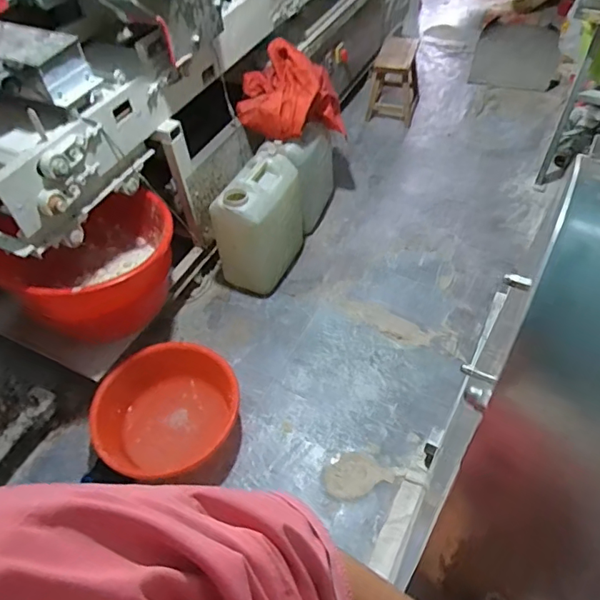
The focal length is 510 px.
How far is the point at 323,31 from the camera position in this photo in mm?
2167

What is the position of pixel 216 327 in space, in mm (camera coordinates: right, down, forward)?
(-290, 95, 1755)

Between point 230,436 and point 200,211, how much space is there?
29.20 inches

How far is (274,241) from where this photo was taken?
5.486 feet

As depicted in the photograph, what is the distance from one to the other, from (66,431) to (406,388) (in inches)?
40.92

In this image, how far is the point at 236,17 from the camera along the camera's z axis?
158.2cm

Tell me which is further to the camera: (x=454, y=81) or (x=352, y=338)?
(x=454, y=81)

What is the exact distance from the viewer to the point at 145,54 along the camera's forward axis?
140.8cm

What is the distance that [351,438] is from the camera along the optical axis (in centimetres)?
145.7

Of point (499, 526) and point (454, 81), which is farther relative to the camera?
point (454, 81)

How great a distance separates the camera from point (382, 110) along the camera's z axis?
2377 millimetres

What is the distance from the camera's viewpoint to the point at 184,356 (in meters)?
1.505

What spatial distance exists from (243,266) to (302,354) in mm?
365

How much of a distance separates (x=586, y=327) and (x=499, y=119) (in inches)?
89.36

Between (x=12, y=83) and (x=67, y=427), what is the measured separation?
0.951 m

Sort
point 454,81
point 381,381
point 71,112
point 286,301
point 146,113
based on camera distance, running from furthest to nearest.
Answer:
point 454,81 → point 286,301 → point 381,381 → point 146,113 → point 71,112

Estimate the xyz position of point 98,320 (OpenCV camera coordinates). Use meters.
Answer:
(-0.580, 0.059, 1.465)

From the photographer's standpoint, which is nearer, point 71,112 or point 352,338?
point 71,112

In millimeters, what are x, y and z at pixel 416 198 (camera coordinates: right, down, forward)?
(477, -416, 2074)

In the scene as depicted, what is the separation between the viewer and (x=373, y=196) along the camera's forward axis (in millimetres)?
2061

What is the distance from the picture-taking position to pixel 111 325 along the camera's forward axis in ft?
4.900

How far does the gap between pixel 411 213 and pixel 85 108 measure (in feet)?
4.067

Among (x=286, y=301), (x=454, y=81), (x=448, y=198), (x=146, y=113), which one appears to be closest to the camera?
(x=146, y=113)
